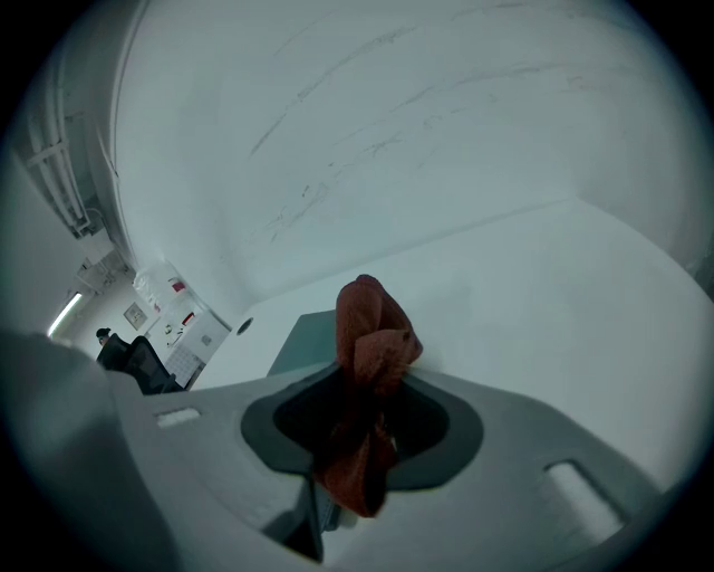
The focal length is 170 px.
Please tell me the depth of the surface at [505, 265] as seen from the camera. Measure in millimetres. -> Roughly 155 millimetres.
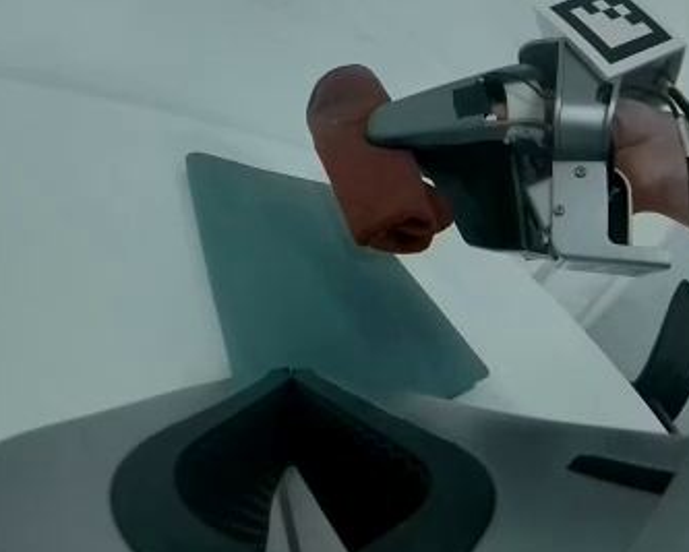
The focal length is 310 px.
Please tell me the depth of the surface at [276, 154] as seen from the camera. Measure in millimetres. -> Roughly 352 millimetres.
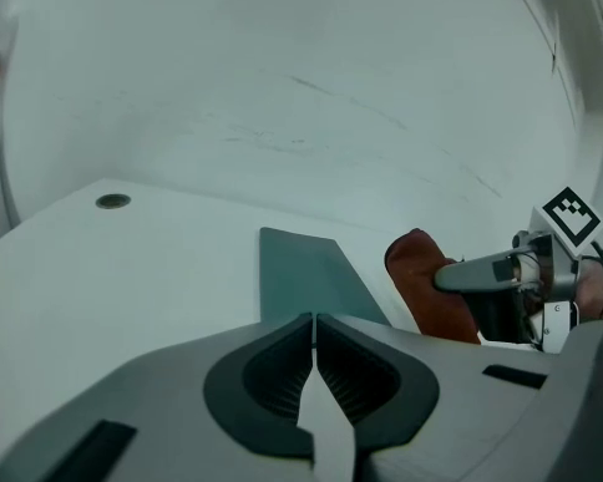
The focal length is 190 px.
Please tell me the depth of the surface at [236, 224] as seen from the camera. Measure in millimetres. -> Roughly 364 millimetres.
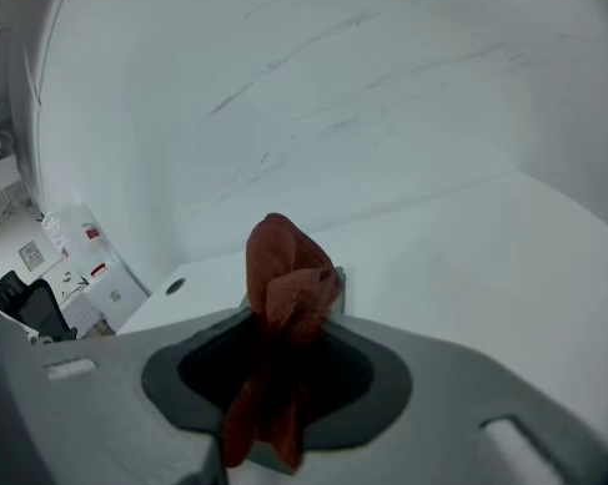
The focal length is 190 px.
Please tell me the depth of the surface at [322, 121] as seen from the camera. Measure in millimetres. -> Roughly 278 millimetres.
